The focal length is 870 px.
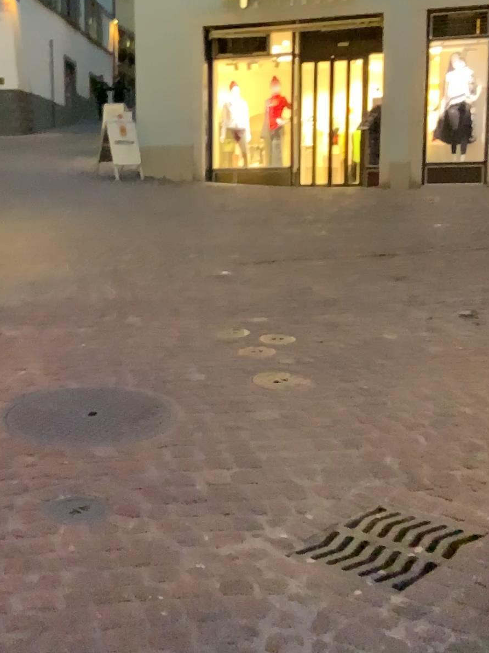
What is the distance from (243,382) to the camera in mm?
3978

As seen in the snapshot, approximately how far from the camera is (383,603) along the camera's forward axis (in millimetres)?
2209

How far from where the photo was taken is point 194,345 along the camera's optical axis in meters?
4.53

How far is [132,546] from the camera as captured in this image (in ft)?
8.13

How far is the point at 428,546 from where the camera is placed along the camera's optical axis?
8.37 ft

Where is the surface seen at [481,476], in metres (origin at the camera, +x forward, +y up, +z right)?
(3.03, -0.51, 0.80)

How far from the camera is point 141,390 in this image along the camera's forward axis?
3.83 m

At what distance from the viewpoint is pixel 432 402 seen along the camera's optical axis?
375 cm

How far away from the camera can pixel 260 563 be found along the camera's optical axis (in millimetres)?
2435

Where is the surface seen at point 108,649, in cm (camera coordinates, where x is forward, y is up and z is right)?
(197, -72, -31)

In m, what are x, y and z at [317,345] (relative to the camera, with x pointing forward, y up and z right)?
(4.57, -0.10, 0.38)

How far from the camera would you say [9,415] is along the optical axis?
3.48 metres
